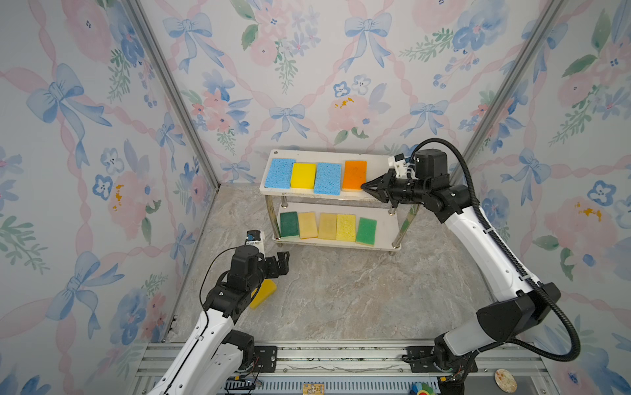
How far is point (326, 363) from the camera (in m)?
0.76
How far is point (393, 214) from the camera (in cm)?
103.4
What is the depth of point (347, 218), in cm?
99.9
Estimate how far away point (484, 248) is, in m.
0.46
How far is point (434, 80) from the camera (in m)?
0.89
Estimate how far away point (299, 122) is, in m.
1.02
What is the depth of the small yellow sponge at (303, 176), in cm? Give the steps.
Real size ≈ 7.4 cm
Edges: (291, 176), (315, 176)
Size in the image = 315 - 291 = 24 px
Focal length ≈ 250 px
Depth = focal length × real size / size in the image = 250 × 7.4 / 24 = 77.1 cm
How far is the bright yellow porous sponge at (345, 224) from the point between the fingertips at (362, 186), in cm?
29.4
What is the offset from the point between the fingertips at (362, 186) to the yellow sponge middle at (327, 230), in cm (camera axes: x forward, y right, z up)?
24.7, -9.5, -14.8
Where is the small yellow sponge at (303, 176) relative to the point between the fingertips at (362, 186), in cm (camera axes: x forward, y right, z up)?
2.8, -17.5, 3.3
